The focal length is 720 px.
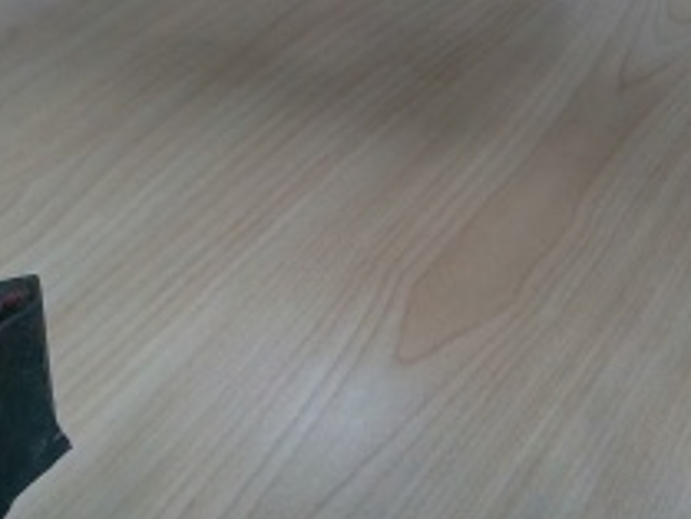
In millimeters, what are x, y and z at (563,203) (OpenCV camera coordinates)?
(58, -15, 196)

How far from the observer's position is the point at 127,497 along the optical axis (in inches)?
5.61

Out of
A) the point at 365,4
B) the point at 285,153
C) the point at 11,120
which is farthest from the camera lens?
the point at 365,4

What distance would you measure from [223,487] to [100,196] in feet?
0.35

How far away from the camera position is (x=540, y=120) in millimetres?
223

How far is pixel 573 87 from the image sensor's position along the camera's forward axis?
0.770ft

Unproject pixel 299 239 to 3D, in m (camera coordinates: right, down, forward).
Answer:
(-0.013, -0.005, 0.193)

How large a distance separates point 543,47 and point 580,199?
0.258ft

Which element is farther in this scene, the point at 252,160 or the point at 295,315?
the point at 252,160

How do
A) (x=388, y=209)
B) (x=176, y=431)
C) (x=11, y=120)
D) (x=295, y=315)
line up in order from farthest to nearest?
(x=11, y=120) → (x=388, y=209) → (x=295, y=315) → (x=176, y=431)

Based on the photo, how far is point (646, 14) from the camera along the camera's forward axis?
0.26 metres

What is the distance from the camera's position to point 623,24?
26.0cm

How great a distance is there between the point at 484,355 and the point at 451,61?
12.5cm

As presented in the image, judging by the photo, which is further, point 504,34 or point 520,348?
point 504,34

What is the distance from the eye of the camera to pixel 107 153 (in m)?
0.23

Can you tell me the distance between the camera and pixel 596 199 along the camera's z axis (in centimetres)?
19.7

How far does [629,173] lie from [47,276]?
0.16 metres

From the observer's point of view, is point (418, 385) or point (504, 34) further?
point (504, 34)

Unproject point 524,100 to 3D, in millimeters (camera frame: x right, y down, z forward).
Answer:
(56, -50, 231)

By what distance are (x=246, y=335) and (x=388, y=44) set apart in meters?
0.14

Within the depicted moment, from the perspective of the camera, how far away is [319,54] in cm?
26.1

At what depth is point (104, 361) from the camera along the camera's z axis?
168 millimetres

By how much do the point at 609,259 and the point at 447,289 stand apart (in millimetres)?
41
